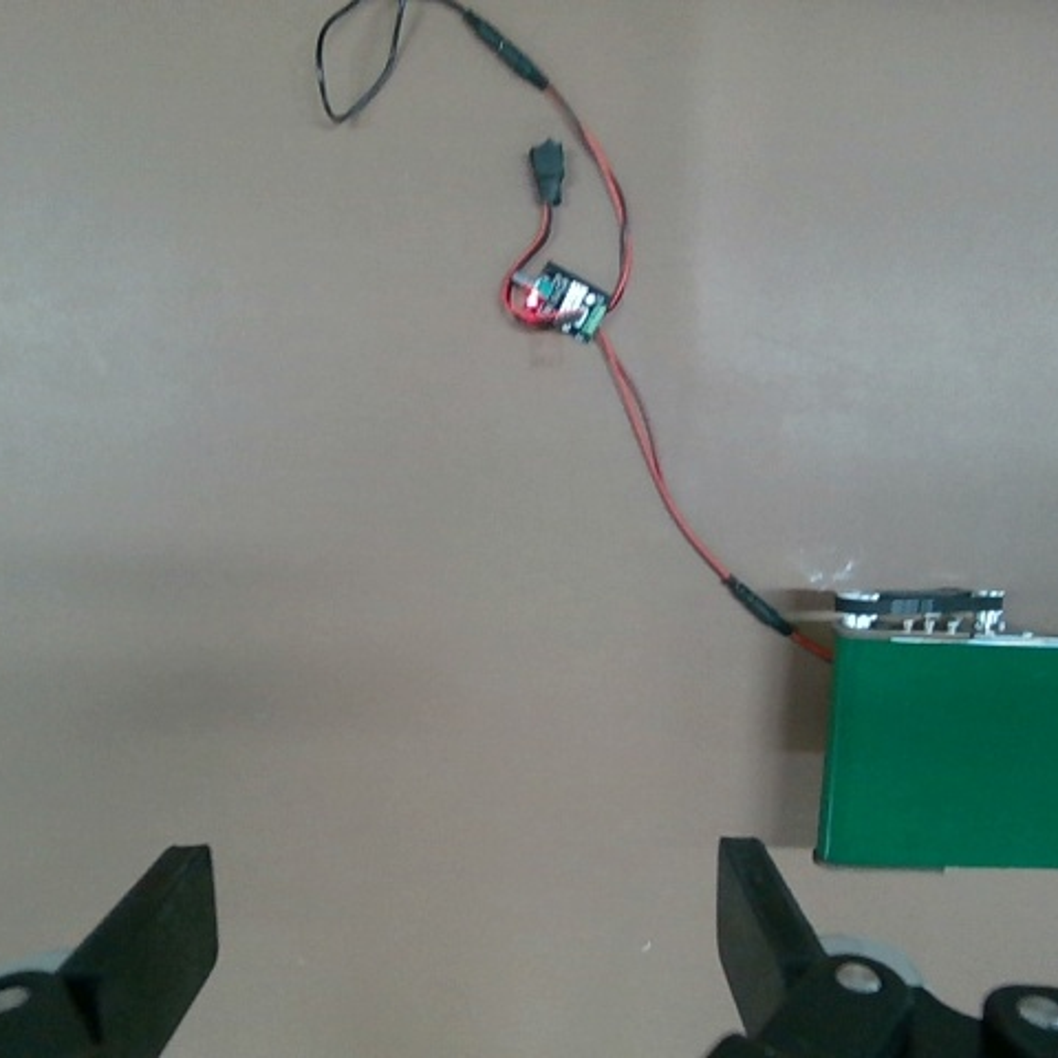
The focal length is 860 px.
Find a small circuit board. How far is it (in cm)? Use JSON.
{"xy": [558, 292], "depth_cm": 55.6}
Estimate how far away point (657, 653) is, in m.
0.598
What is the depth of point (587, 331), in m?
0.562
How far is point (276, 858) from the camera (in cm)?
60.9
